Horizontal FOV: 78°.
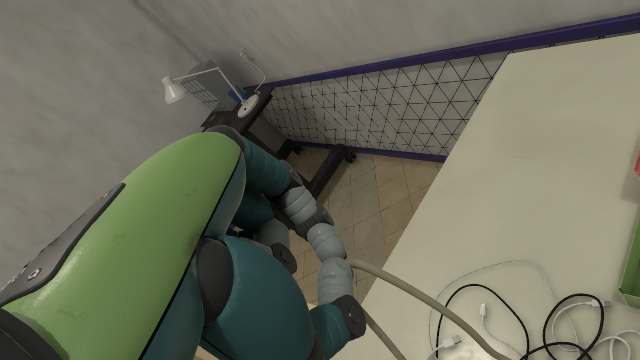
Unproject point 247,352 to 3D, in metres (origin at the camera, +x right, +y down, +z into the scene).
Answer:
(-0.019, 0.045, 0.101)

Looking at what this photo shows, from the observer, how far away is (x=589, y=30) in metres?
0.960

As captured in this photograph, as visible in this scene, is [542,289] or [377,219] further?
[377,219]

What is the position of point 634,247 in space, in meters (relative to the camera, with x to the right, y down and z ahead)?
(0.456, 0.098, 0.569)

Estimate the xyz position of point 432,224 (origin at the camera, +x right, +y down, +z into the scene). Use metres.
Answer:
(0.257, 0.102, 0.897)

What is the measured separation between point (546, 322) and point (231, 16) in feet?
6.489

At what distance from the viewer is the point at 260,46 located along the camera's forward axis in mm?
2165

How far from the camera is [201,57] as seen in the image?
2.921m

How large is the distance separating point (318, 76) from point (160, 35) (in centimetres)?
147.6

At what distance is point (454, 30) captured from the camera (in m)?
1.238

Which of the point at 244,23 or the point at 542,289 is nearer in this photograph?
the point at 542,289

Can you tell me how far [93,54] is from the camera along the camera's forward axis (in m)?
2.623

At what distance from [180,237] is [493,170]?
88.4 cm

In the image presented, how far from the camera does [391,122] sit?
2.034 m

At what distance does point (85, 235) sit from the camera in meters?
0.087

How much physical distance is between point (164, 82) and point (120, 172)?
1.039 metres

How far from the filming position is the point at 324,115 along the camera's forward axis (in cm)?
248.6

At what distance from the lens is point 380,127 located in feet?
7.096

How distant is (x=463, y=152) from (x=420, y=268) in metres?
0.316

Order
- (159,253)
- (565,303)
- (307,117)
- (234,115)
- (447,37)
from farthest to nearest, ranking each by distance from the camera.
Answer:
(307,117), (234,115), (447,37), (565,303), (159,253)

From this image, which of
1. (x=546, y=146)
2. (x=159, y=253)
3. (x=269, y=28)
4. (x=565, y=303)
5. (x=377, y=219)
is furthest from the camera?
(x=377, y=219)

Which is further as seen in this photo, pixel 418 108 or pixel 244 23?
pixel 244 23

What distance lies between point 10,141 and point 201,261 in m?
3.047
